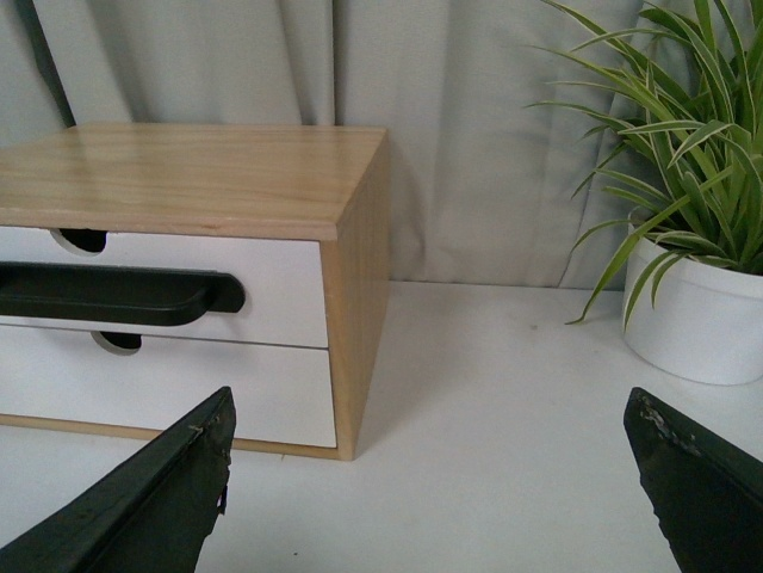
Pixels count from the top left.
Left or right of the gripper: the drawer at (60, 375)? left
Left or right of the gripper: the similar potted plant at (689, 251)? right
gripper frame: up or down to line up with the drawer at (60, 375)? down
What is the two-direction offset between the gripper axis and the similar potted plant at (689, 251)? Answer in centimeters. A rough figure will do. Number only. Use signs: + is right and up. 26, -11
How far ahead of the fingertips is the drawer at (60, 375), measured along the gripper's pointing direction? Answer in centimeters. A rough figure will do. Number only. 21
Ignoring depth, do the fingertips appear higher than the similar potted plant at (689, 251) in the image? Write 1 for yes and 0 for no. 0
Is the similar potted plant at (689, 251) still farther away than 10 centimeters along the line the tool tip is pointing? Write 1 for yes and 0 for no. 1
